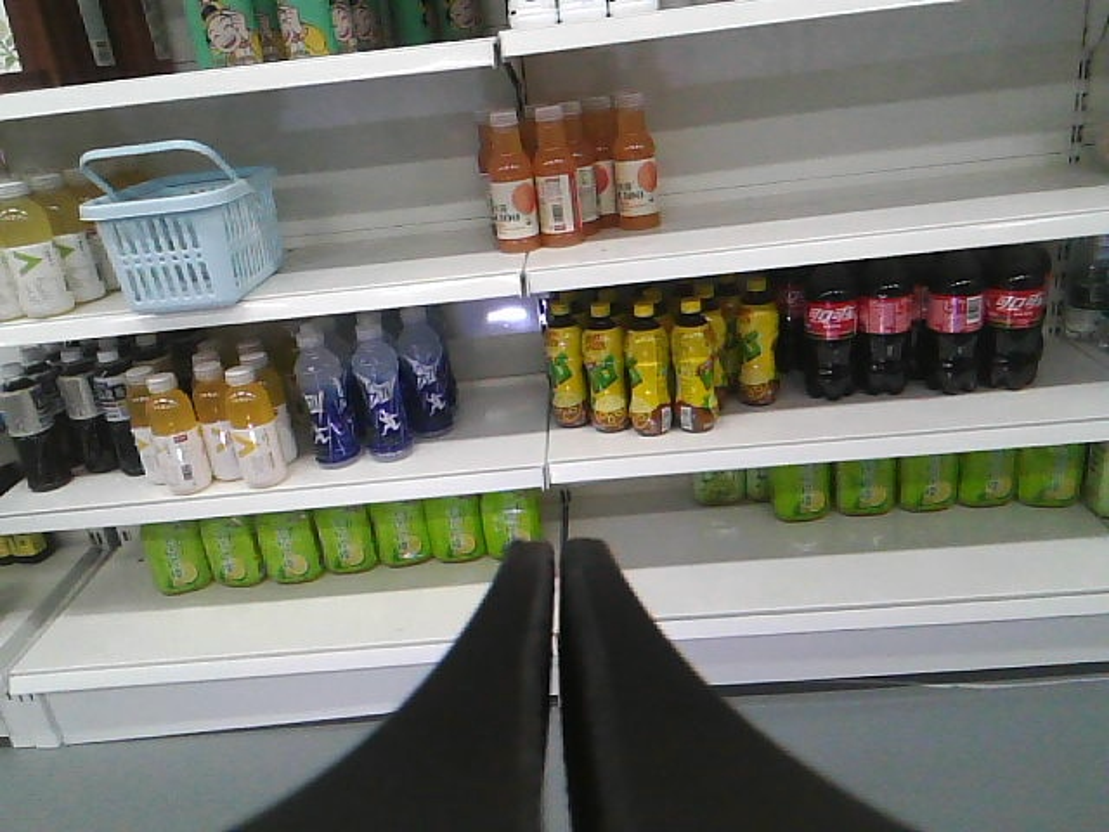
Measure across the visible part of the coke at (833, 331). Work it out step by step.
True span ≈ 7.2 cm
Endpoints: (807, 331), (855, 332)
Span in pixels = √((855 − 807)² + (332 − 331)²) = 48 px
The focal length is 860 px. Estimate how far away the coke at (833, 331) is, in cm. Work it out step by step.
Depth = focal length × true span ÷ span in pixels = 860 × 7.2 ÷ 48 = 129.0 cm
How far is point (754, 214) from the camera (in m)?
1.317
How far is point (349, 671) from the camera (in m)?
1.361
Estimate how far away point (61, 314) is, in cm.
122.6
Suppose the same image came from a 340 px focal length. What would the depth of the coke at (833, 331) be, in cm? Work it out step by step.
Depth = focal length × true span ÷ span in pixels = 340 × 7.2 ÷ 48 = 51.0 cm
